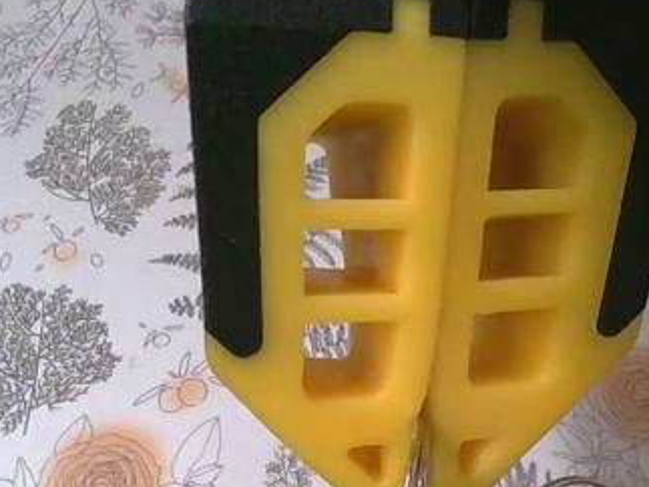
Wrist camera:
What is the depth value of point (145, 174)? Tell me briefly.
Somewhere near 33.9 centimetres.
Estimate the true distance between point (445, 105) and point (348, 473). Tell me briefly.
Around 4.4 centimetres, point to point.
Estimate depth: point (91, 137). Tell me briefly.
It's about 35.0 centimetres away.
Please compute the straight-line distance between point (145, 174) and point (23, 290). Tell me briefly.
Somewhere around 6.9 centimetres.
What's the distance from my viewpoint to point (23, 290)? Tell me briefly.
Roughly 30.7 centimetres.
